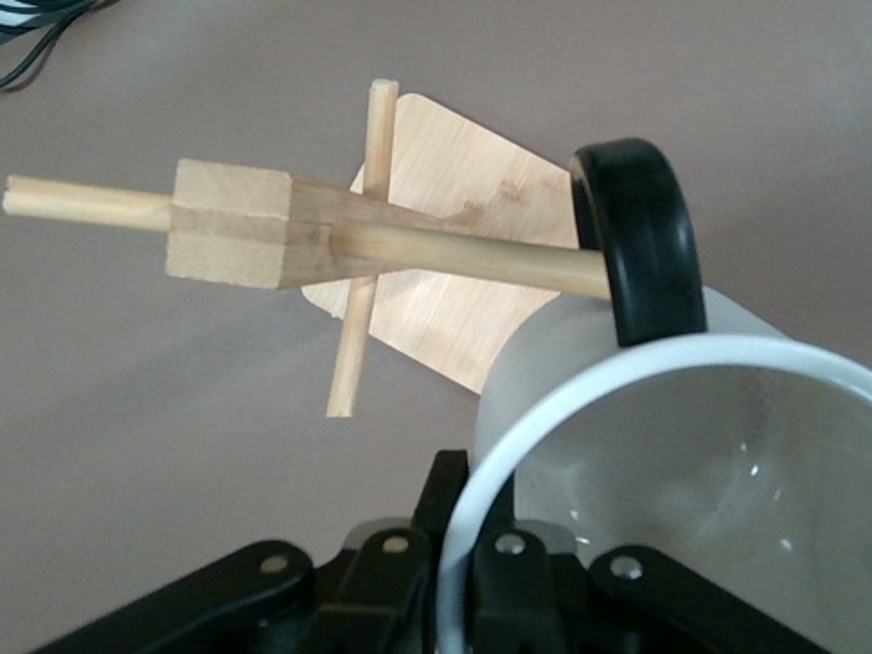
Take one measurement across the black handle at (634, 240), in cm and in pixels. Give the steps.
True span ≈ 1.8 cm
Edge pixels: (594, 249), (692, 229)
Span in the image = √((692 - 594)² + (249 - 229)²) = 100 px
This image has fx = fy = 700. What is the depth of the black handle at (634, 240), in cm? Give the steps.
Distance = focal length · true span / span in the image = 700 · 1.8 / 100 = 12.6 cm
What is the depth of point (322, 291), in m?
0.48
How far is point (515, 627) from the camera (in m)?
0.09
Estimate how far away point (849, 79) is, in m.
0.47
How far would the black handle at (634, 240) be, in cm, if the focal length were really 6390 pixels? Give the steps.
Distance = focal length · true span / span in the image = 6390 · 1.8 / 100 = 115.0 cm
